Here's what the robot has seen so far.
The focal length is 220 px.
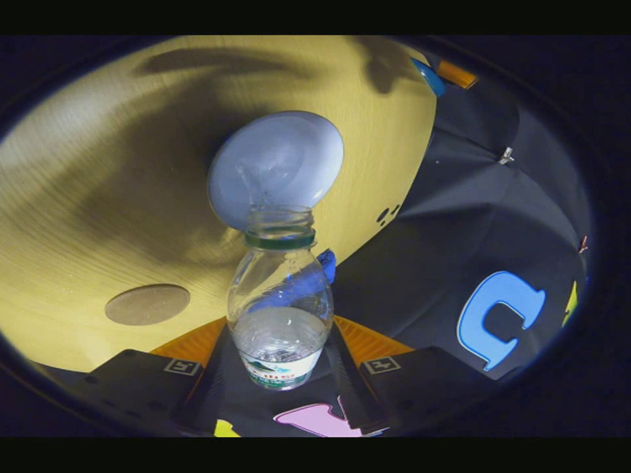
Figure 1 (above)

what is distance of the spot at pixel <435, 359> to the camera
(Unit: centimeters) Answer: 7.4
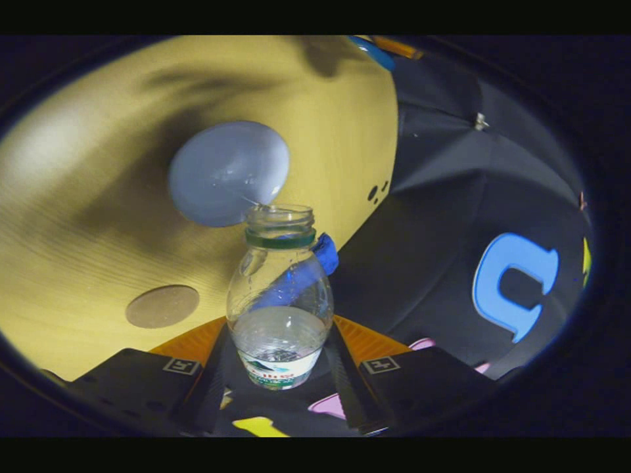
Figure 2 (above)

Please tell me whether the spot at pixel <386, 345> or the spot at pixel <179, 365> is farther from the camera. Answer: spot at pixel <386, 345>
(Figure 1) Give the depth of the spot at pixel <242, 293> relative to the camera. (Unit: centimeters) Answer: 10.1
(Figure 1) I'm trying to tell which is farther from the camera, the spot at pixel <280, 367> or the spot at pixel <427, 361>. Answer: spot at pixel <280, 367>
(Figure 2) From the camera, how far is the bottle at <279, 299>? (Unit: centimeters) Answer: 10.0
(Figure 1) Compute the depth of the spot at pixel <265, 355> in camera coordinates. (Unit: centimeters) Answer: 9.9
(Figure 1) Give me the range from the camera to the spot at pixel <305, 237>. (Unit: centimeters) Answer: 10.1
